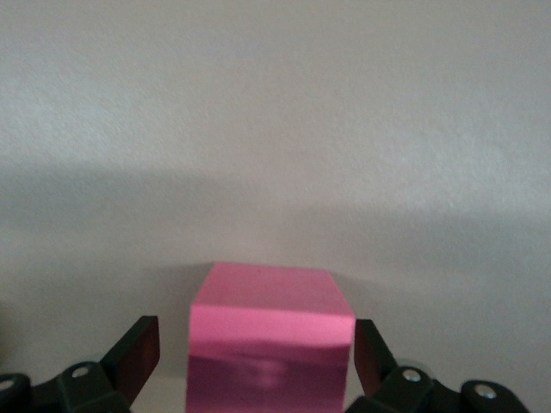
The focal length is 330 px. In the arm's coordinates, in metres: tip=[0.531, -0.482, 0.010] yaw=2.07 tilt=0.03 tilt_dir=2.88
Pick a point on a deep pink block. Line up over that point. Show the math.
Deep pink block: pixel (270, 341)
Going straight down, the gripper lands at: (257, 336)
Gap right in the image ≈ 0.007 m
Gap up in the image ≈ 0.018 m
Image right, in the arm's axes = (cos(yaw), sin(yaw)) = (cos(2.07), sin(2.07)) = (-0.479, 0.878)
Image up, in the arm's axes = (-sin(yaw), cos(yaw)) = (-0.878, -0.479)
Move = gap right * image right + gap up * image up = 0.007 * (-0.479, 0.878) + 0.018 * (-0.878, -0.479) = (-0.019, -0.002) m
Target = tip + move = (0.531, -0.482) + (-0.019, -0.002) = (0.512, -0.484) m
Distance to move = sqrt((-0.019)^2 + (-0.002)^2) = 0.019 m
Lined up before moving (within 0.02 m)? 0.019 < 0.02, so yes
